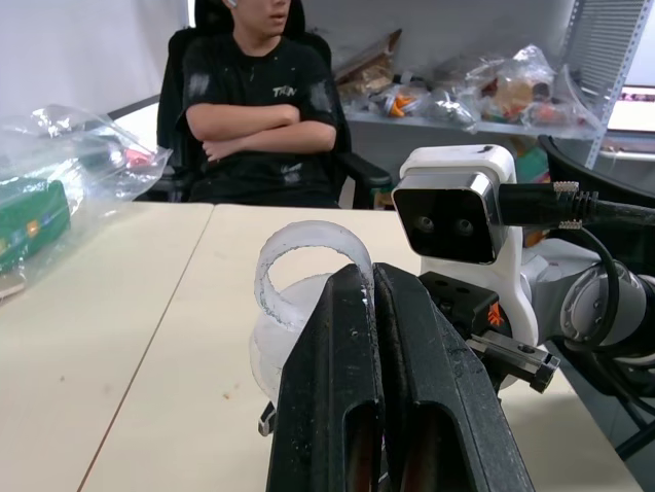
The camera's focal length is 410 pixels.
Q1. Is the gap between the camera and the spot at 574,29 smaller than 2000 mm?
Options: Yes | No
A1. Yes

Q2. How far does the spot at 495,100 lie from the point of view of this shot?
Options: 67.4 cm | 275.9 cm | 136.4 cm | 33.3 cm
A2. 136.4 cm

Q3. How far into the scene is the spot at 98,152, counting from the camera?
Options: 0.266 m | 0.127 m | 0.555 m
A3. 0.555 m

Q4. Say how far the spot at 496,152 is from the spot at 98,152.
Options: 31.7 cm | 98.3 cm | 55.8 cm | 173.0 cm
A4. 55.8 cm

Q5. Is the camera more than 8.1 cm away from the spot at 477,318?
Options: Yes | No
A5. Yes

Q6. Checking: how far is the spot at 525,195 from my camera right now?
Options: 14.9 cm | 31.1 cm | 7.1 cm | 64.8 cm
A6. 14.9 cm

